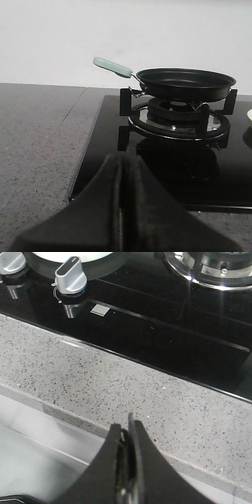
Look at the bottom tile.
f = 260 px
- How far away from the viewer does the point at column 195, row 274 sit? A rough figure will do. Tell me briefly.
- From the viewpoint of this photo, the point at column 195, row 274 is 14 inches away.
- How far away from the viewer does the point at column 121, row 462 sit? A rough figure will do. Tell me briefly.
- From the viewpoint of this photo, the point at column 121, row 462 is 4 inches away.
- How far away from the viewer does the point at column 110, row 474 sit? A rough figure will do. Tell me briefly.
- From the viewpoint of this photo, the point at column 110, row 474 is 3 inches away.
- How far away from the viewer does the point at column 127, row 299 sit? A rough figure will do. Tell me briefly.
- From the viewpoint of this photo, the point at column 127, row 299 is 14 inches away.
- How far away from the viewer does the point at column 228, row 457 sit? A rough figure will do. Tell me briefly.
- From the viewpoint of this photo, the point at column 228, row 457 is 10 inches away.
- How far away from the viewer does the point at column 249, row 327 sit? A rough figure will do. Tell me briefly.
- From the viewpoint of this photo, the point at column 249, row 327 is 13 inches away.
